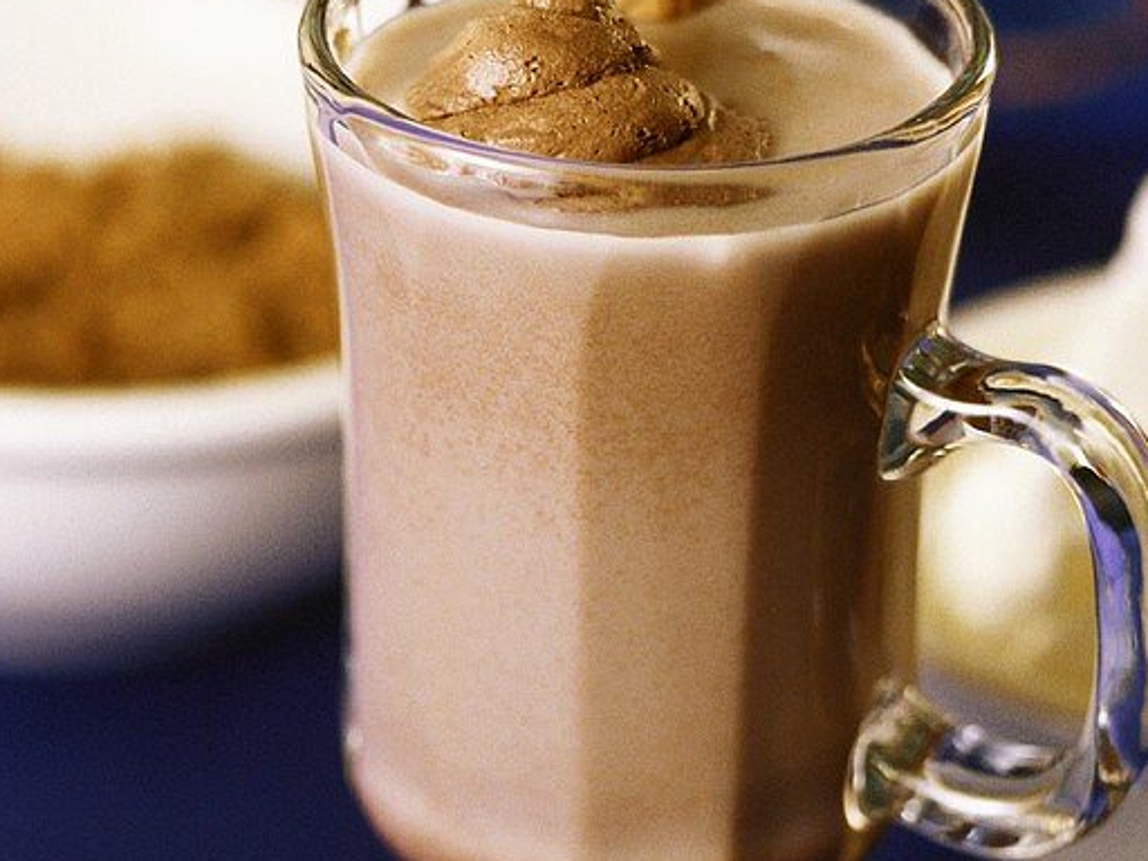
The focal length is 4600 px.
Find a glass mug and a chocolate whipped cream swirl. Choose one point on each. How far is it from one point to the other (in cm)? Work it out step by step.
Glass mug: at (667, 655), depth ≈ 49.3 cm
Chocolate whipped cream swirl: at (570, 70), depth ≈ 46.9 cm
Offset across the image ≈ 6.1 cm
Depth offset = 49.3 - 46.9 = 2.4 cm
Total distance = √(offset across the image² + depth offset²) = √(6.1² + 2.4²) = 6.6 cm
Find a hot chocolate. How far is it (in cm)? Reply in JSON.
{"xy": [635, 460], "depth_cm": 48.2}
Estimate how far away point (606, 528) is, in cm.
48.6
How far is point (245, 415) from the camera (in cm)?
59.2
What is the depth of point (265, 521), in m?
0.606
